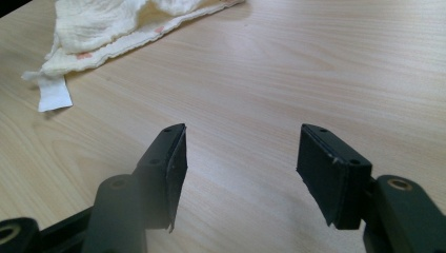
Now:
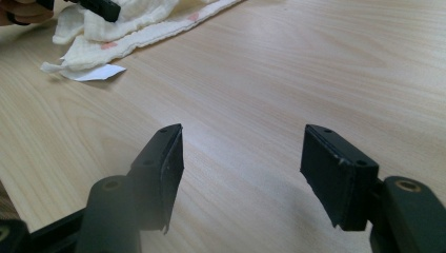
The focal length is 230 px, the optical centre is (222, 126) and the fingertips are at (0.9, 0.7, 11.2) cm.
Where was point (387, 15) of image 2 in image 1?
[335, 25]
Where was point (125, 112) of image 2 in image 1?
[99, 131]
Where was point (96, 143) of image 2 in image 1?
[72, 164]
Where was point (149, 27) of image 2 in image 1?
[121, 39]
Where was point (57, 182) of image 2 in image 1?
[33, 207]
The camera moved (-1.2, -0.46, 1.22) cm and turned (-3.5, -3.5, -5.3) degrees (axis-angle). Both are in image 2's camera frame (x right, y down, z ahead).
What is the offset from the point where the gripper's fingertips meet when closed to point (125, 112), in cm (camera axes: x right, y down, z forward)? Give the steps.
Same point in image 1: (99, 131)
Lens distortion: small
Corrected for the turn = (99, 131) rotated by (3.5, 3.5, 5.3) degrees = (117, 107)
Parallax in x = 117 − 125 = -8 px, too small to triangulate
Estimated depth ≈ 18.8 cm
Right of the camera = (x − centre x) × depth / focal length = (125 − 222) × 18.8 / 230 = -7.9 cm
Down from the camera = (y − centre y) × depth / focal length = (112 − 126) × 18.8 / 230 = -1.1 cm
Offset = (right, down, depth) − fingertips = (-7.9, -1.1, 18.8) − (0.9, 0.7, 11.2) = (-8.8, -1.8, 7.6) cm
Between the fingers? no
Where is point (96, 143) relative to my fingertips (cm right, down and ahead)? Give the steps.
Same point in image 1: (72, 164)
Lens distortion: small
Corrected for the turn = (72, 164) rotated by (3.5, 3.5, 5.3) degrees = (90, 136)
Parallax in y = 136 − 143 = -7 px, too small to triangulate
Estimated depth ≈ 17.4 cm
Right of the camera ≈ -9.7 cm
Down from the camera ≈ 1.4 cm
Offset = (right, down, depth) − fingertips = (-9.7, 1.4, 17.4) − (0.9, 0.7, 11.2) = (-10.6, 0.7, 6.2) cm
Between the fingers? no
